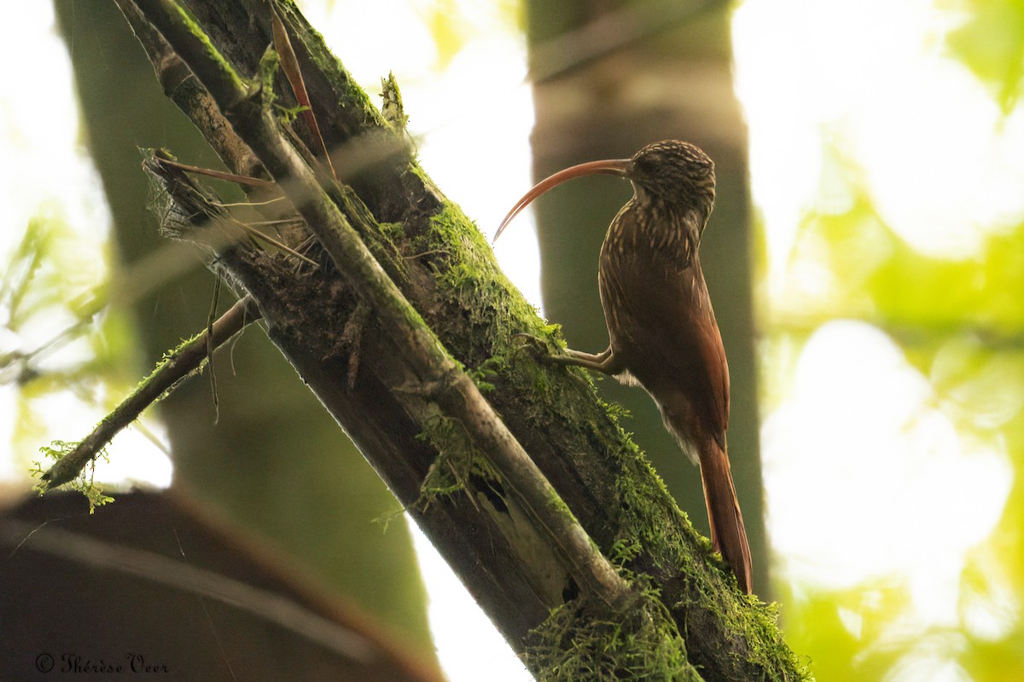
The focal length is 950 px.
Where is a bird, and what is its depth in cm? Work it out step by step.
Pixel: (666, 315)
Endpoints: (626, 158), (743, 591)
Apparent span = √((743 − 626)² + (591 − 158)²) = 449 px
Physical span ≈ 20.0 cm
Depth = focal length × physical span / apparent span = 950 × 20.0 / 449 = 42.3 cm
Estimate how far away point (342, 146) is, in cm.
32.5
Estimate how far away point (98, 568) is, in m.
0.352
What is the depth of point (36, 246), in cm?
36.4
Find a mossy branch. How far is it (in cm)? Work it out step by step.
Pixel: (148, 393)
Endpoints: (40, 488), (253, 303)
Apparent span = √((253 − 40)² + (488 − 303)²) = 282 px
Physical span ≈ 9.8 cm
Depth = focal length × physical span / apparent span = 950 × 9.8 / 282 = 33.0 cm
